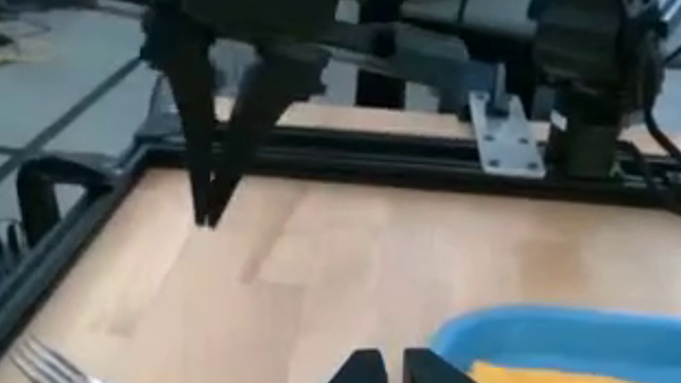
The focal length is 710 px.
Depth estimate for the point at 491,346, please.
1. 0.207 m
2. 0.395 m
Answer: 2. 0.395 m
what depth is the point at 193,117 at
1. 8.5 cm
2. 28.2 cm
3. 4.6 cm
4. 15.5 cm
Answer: 2. 28.2 cm
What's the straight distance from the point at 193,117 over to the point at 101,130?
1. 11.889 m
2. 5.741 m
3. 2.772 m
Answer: 3. 2.772 m
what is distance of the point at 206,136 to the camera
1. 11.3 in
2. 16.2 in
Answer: 1. 11.3 in
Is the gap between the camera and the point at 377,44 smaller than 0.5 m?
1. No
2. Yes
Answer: 2. Yes
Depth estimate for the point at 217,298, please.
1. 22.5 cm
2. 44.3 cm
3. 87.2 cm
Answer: 2. 44.3 cm
